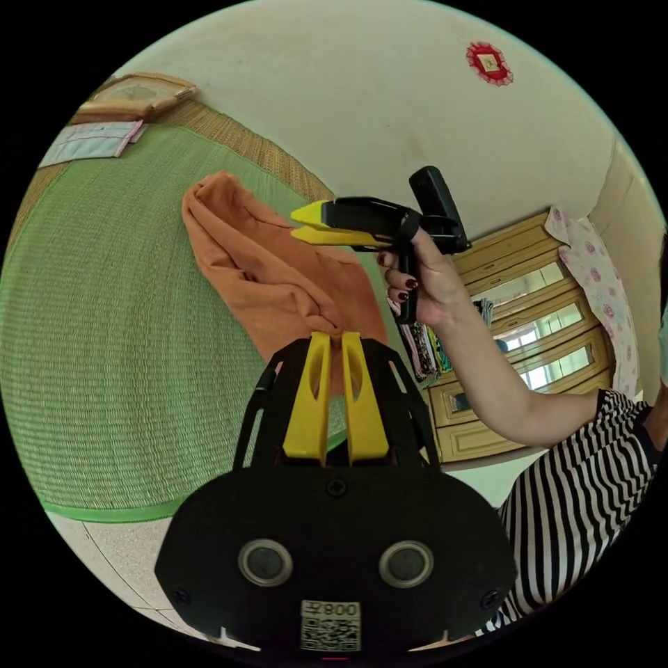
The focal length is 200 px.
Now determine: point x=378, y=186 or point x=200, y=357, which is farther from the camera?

Point x=378, y=186.

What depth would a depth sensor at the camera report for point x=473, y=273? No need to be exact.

150 centimeters.

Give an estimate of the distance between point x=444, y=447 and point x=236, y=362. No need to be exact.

201 centimeters.

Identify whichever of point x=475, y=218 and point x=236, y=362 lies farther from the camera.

Point x=475, y=218.

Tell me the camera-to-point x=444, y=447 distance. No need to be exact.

153 centimeters.

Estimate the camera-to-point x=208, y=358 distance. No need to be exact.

22 centimeters.

